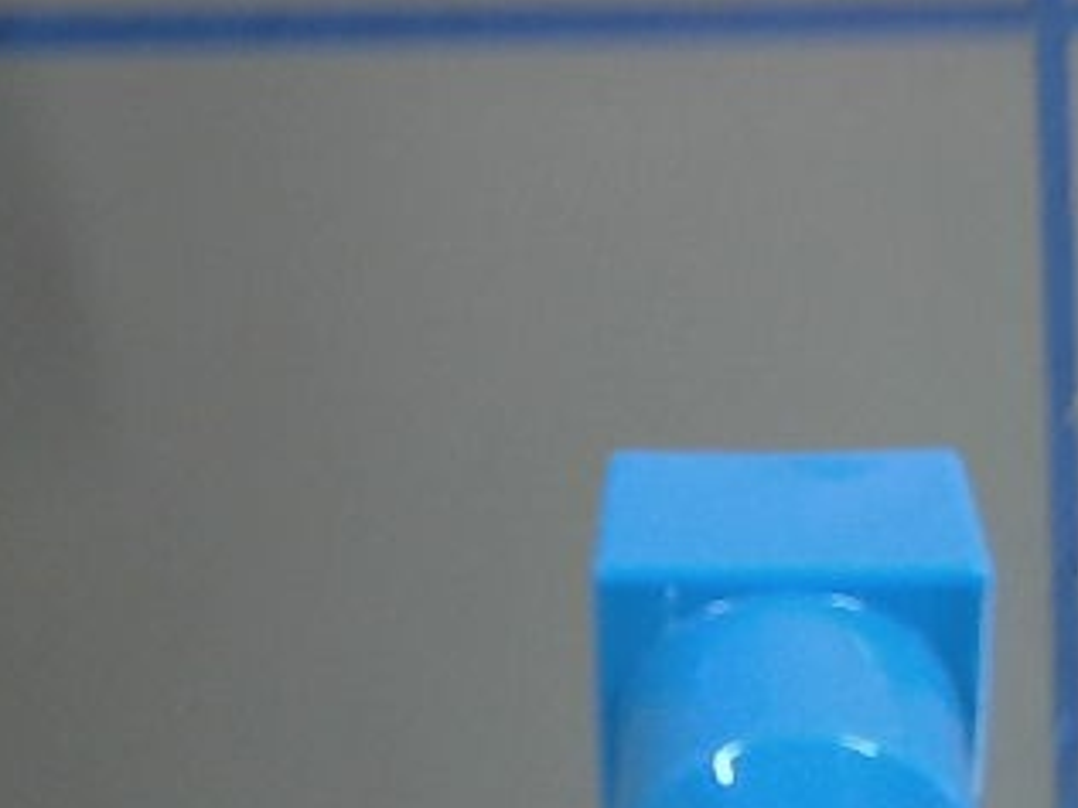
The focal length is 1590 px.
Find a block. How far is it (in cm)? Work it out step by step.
Position in the image: (786, 601)
Edge pixels: (602, 714), (980, 714)
Size in the image = 980 − 602 = 378 px
Actual size ≈ 3.8 cm
Distance = focal length × actual size ÷ size in the image = 1590 × 3.8 ÷ 378 = 16.0 cm
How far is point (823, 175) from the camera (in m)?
0.41
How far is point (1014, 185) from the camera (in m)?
0.42
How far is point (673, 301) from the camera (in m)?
0.40
